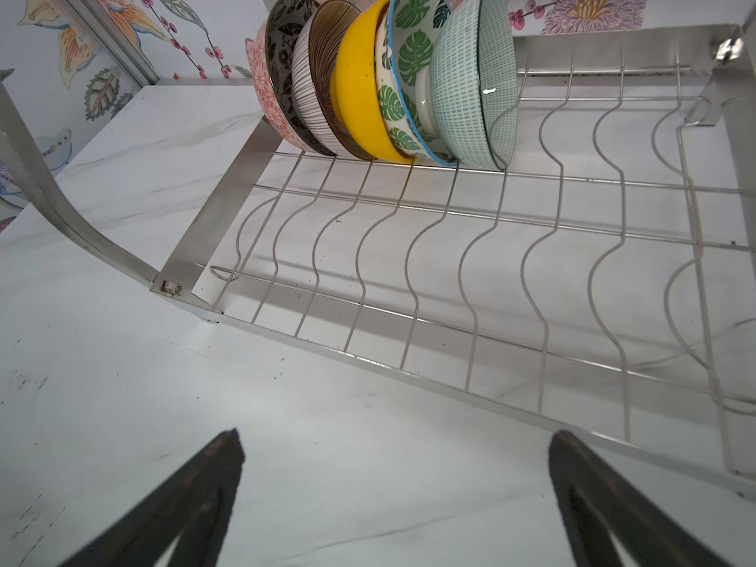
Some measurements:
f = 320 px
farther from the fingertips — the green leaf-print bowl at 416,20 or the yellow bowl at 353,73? The green leaf-print bowl.
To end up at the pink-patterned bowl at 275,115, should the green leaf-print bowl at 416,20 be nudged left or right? Left.
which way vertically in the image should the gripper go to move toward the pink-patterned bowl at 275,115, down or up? Up.
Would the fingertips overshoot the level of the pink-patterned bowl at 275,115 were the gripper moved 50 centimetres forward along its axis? Yes.
